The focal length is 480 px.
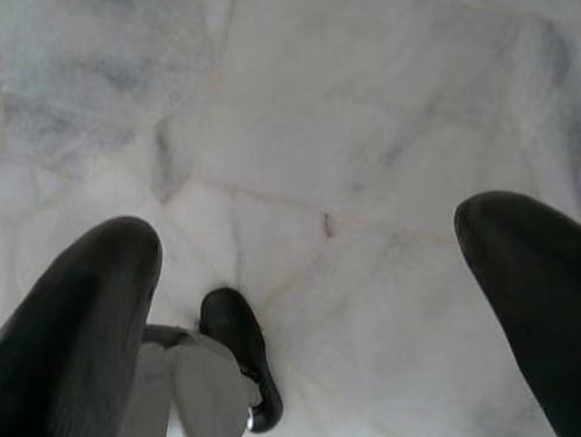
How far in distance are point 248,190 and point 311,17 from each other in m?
0.251

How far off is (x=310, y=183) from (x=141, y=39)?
1.012 ft

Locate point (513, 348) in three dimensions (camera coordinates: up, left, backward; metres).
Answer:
(-0.023, -0.040, -0.087)

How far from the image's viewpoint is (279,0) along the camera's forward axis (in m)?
0.661

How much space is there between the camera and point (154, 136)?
664 mm

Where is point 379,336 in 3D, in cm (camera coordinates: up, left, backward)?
(-16.0, -12.1, -66.3)

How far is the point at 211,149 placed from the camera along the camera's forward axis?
2.177 ft

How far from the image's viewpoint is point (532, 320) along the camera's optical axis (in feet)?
0.266

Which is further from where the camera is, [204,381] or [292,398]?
[292,398]

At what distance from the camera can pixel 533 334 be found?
81mm

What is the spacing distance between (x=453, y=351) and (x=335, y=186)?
27.4 centimetres

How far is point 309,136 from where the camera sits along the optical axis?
0.663m

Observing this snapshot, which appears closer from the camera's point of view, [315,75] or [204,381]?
[204,381]

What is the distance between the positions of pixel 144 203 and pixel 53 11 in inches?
11.89

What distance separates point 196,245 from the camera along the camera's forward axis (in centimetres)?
66.5

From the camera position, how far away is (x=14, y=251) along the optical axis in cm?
67.2

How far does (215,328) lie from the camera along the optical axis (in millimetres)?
627

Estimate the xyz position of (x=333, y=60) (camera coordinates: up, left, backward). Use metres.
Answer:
(0.215, -0.058, -0.663)

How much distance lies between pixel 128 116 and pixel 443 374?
55.9 cm

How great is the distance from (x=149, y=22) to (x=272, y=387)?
1.731 ft
